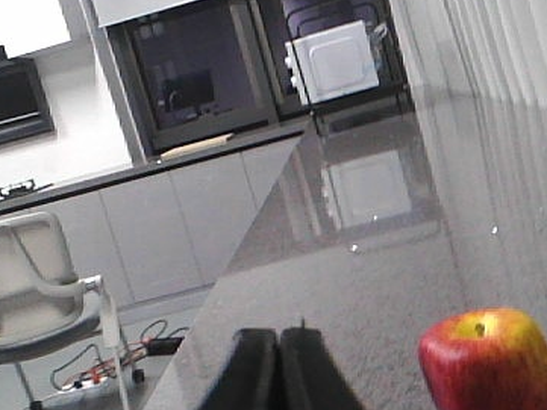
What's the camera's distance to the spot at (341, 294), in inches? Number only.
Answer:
29.9
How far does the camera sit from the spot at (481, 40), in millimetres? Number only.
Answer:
2187
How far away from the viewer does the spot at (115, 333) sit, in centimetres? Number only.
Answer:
282.7
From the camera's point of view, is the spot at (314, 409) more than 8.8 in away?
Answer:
No
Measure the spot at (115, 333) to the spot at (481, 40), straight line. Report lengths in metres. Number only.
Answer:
1.669
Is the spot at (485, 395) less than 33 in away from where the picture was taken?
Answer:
Yes
